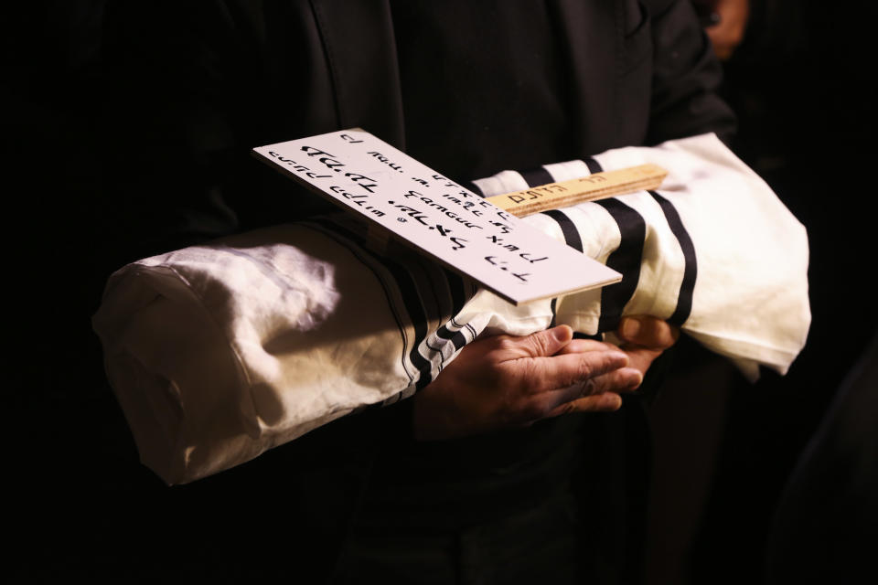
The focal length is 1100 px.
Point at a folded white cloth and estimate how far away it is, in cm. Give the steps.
Location: (412, 315)
Edge pixels: (110, 370), (801, 233)
Size in the image = √((801 - 110)² + (370 - 233)²) = 704 px
Actual size ≈ 56.8 cm
Depth = focal length × actual size / size in the image = 1100 × 56.8 / 704 = 88.8 cm
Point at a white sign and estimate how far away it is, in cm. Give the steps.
Location: (437, 215)
Edge pixels: (253, 149), (615, 281)
Size in the image = √((615 - 253)² + (281 - 149)²) = 385 px
Actual size ≈ 29.6 cm
Depth = focal length × actual size / size in the image = 1100 × 29.6 / 385 = 84.6 cm
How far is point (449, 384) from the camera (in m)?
1.009
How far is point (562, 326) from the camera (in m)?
0.968
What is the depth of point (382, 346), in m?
0.866
